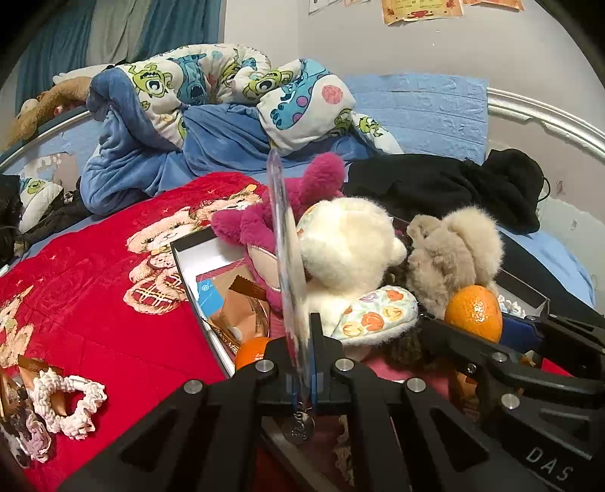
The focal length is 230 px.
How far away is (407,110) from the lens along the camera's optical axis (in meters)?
0.68

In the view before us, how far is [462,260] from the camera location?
0.392ft

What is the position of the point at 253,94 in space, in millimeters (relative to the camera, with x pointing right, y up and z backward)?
(-195, 648, -734)

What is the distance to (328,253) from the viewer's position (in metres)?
0.11

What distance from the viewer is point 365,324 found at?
0.11m

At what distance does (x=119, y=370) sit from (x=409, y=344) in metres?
0.21

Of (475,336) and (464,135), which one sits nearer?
(475,336)

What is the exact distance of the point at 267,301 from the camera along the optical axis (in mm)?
142

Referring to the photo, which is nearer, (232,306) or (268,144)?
(232,306)

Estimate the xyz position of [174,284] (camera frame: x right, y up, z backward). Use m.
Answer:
(-0.138, -0.027, -0.222)

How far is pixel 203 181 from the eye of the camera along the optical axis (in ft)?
1.85

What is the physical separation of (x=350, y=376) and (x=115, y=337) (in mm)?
212

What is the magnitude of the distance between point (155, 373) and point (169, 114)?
31.24 inches

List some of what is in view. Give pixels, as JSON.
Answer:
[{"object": "clear sheet", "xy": [284, 242]}]

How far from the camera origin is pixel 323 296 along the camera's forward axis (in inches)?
4.65

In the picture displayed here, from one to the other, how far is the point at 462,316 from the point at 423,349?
0.03 meters

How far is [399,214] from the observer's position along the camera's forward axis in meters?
0.34

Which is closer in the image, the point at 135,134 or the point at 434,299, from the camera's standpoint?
the point at 434,299
